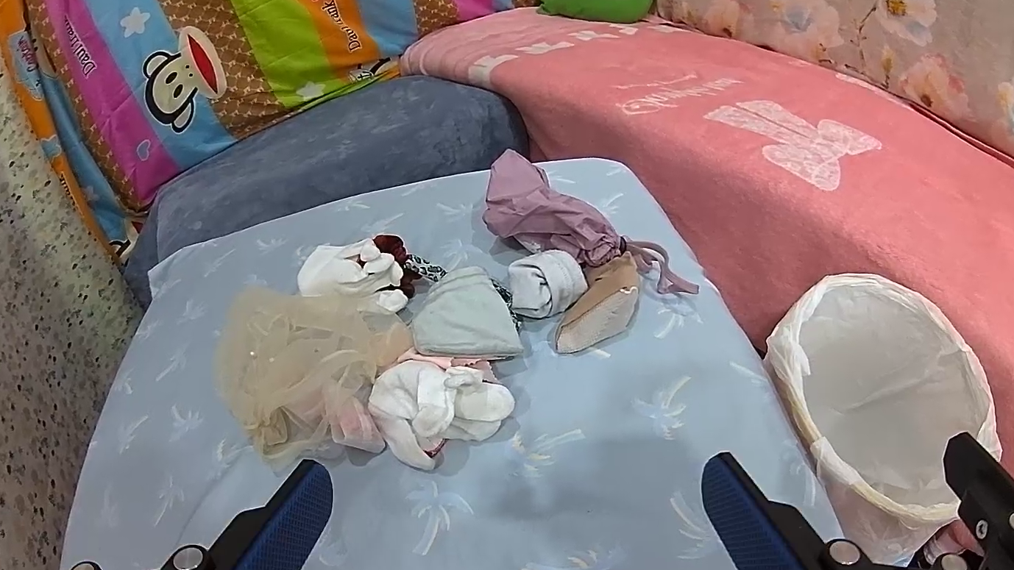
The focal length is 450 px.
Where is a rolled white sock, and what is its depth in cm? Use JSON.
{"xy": [549, 287], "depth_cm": 34.8}
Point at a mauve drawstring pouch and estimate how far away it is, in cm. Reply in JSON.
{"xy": [545, 209], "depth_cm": 36.8}
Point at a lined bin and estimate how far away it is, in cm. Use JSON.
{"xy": [884, 393], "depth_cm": 38.7}
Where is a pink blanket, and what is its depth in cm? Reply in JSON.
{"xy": [803, 180], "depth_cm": 42.3}
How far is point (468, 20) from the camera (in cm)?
99.7
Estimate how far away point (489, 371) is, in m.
0.327
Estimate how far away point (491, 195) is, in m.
0.403
